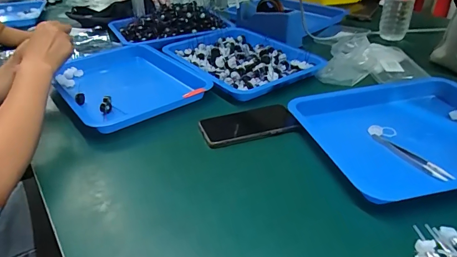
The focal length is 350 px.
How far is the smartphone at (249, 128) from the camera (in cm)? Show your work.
Edge pixels: (202, 136), (293, 116)
True size across the line of sight ~ 16.0 cm
Size in pixels = sqrt((293 - 202)**2 + (136 - 116)**2) = 93 px
Depth = focal length * true size / size in pixels = 350 * 16.0 / 93 = 60.2 cm
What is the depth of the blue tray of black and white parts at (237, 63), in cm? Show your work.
Edge pixels: (162, 50), (325, 63)
True size across the line of sight ~ 39.0 cm
Size in pixels = sqrt((325 - 162)**2 + (63 - 50)**2) = 164 px
Depth = focal length * true size / size in pixels = 350 * 39.0 / 164 = 83.2 cm
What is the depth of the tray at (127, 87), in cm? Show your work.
Edge pixels: (79, 120), (206, 74)
True size across the line of sight ~ 29.2 cm
Size in pixels = sqrt((206 - 79)**2 + (120 - 74)**2) = 135 px
Depth = focal length * true size / size in pixels = 350 * 29.2 / 135 = 75.7 cm
